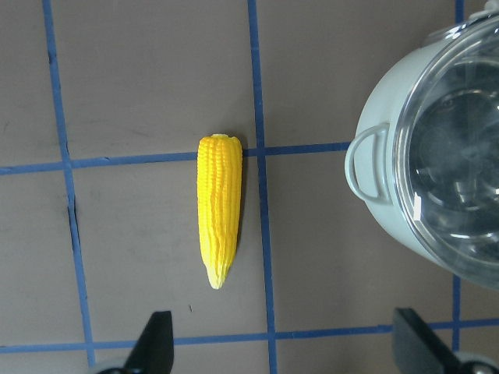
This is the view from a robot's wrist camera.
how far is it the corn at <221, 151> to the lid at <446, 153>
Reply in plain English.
The corn at <221, 151> and the lid at <446, 153> sit about 24.9 cm from each other.
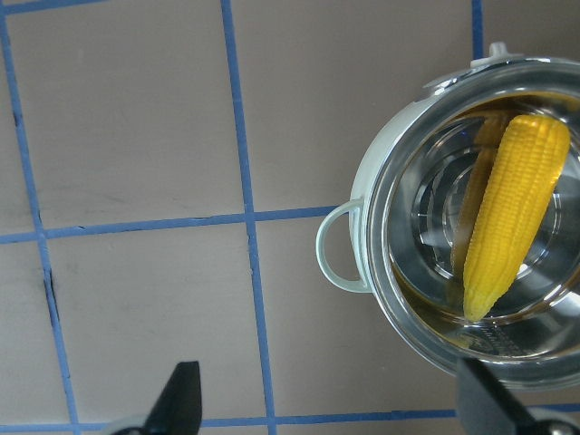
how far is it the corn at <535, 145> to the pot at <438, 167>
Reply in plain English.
The corn at <535, 145> and the pot at <438, 167> sit about 8.1 cm from each other.
